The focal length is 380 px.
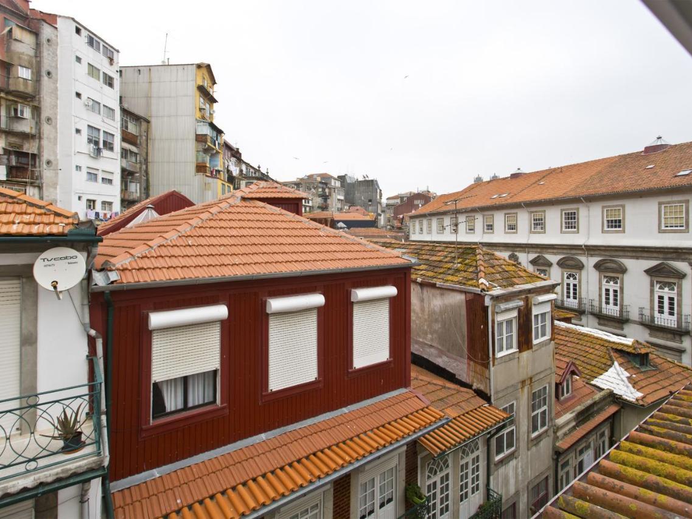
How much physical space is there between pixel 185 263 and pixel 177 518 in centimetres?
358

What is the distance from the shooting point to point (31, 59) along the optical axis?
2778cm

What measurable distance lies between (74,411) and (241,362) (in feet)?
7.63

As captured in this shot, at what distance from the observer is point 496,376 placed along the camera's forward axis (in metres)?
9.96

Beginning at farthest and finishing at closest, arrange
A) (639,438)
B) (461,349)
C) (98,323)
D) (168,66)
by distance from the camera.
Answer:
(168,66)
(461,349)
(98,323)
(639,438)

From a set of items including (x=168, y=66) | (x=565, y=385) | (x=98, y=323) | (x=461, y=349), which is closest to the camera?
(x=98, y=323)

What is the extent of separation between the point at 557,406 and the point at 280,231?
10.9 metres

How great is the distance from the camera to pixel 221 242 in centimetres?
708

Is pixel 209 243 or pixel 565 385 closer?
pixel 209 243

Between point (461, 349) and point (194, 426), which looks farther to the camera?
point (461, 349)

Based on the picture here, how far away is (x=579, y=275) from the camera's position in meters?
25.9

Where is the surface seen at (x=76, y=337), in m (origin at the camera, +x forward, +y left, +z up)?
(4.98, 3.50, -1.01)

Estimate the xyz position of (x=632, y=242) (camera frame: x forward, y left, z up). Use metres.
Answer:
(22.72, -17.36, 1.04)

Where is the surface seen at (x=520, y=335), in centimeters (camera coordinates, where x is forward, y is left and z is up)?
(1059, -491, -214)

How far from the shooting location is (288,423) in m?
7.00

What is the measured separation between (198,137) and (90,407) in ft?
115

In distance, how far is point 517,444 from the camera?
10.7m

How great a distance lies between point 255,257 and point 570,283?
26443 millimetres

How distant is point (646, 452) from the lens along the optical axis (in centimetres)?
400

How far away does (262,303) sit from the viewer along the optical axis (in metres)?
6.71

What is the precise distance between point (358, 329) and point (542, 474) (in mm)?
8608

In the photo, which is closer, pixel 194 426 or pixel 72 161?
pixel 194 426

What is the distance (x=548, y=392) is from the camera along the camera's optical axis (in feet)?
38.1
